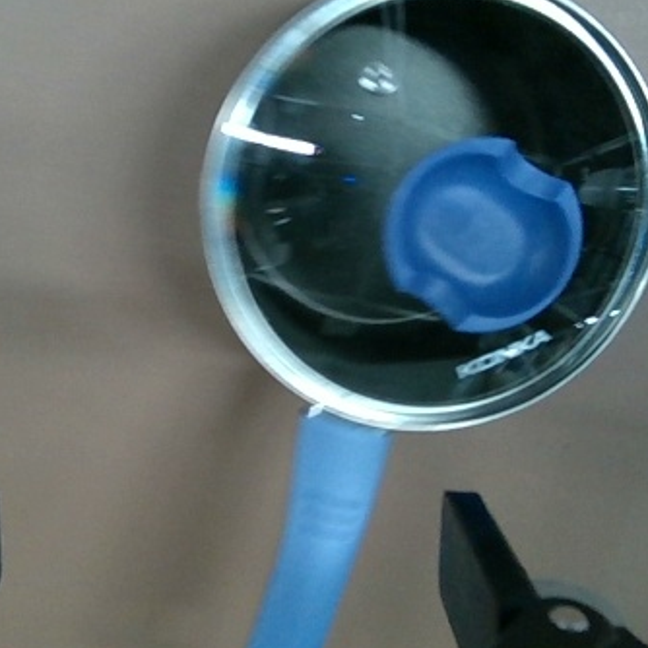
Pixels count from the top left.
Need the left-right offset of the lid near (437, 177) wrt the fingertips. [millimetres] Return JSON. Use signs: + is right.
=> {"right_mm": 63}
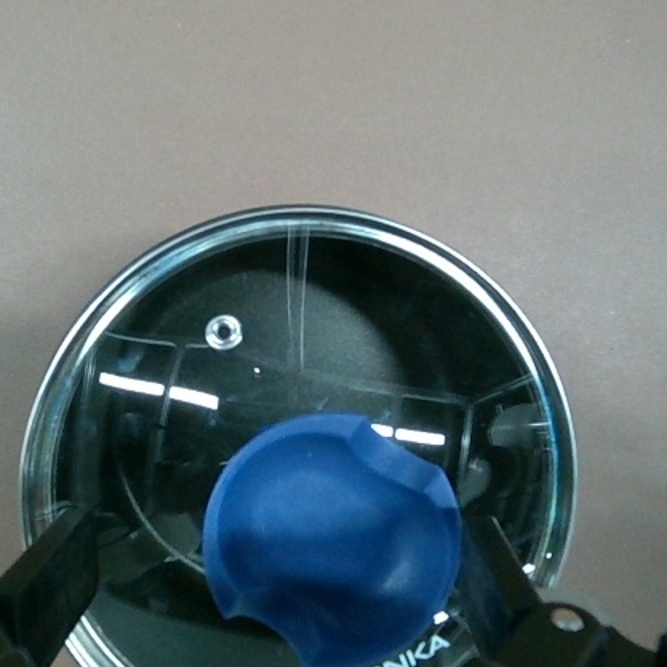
Need the left-right offset of the lid near (266, 317) wrt the fingertips. [millimetres] Return JSON. Use signs: + is right.
=> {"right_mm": -12}
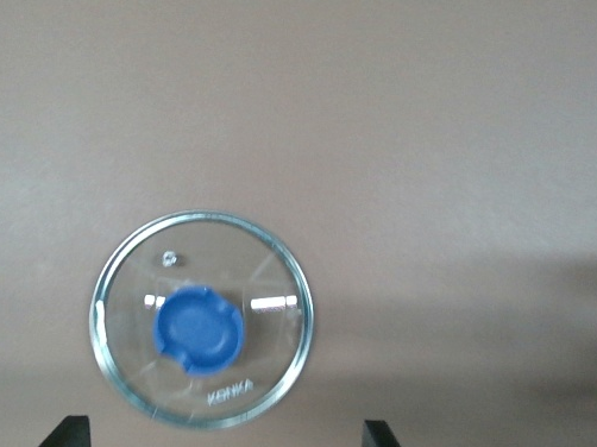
Need the left-right offset of the lid near (202, 302) wrt the fingertips. [millimetres] Return JSON. Count right as positive.
=> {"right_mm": -26}
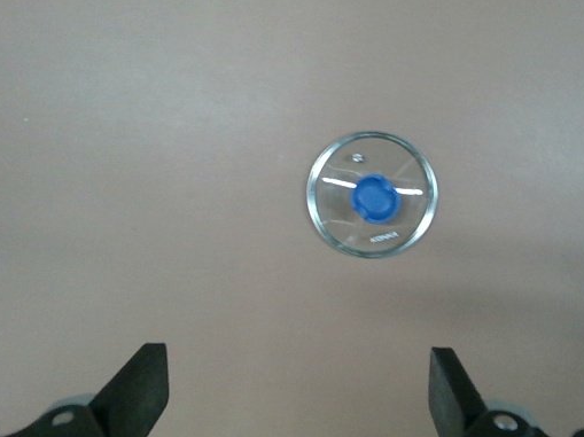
Need the left-right offset of the lid near (373, 193) wrt the fingertips. [millimetres] Return JSON. Positive means right.
=> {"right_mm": 67}
